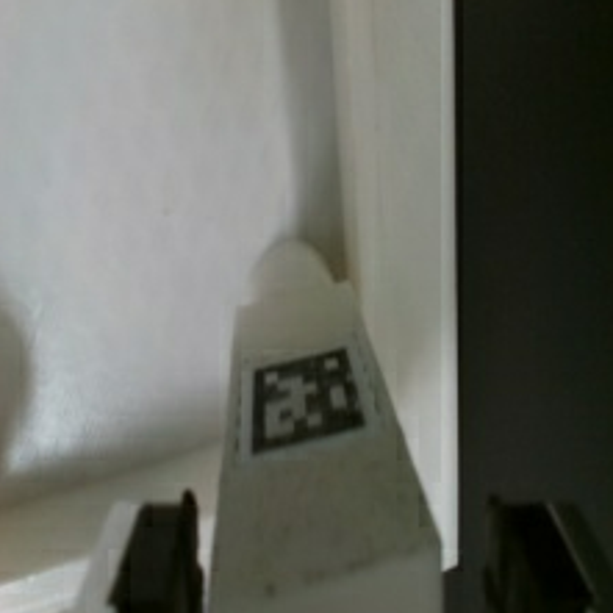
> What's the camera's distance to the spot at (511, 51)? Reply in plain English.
Approximately 14.0 centimetres.
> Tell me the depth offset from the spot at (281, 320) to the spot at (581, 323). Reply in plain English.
The spot at (581, 323) is 5.5 centimetres farther back.
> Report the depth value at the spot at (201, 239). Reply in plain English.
Looks like 13.6 centimetres.
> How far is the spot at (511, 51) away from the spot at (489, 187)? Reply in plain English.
roughly 2.5 centimetres
